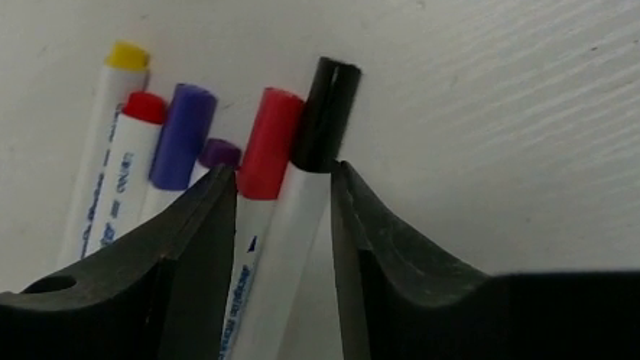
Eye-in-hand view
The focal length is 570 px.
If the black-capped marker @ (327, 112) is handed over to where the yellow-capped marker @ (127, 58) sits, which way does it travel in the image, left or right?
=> left
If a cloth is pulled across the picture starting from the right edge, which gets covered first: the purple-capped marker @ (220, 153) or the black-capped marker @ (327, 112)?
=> the black-capped marker
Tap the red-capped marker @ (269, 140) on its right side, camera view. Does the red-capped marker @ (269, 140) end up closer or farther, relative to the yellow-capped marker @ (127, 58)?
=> closer
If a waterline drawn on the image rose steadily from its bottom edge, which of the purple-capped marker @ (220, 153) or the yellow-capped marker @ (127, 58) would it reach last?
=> the yellow-capped marker
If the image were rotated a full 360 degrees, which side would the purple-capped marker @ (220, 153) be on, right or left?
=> left
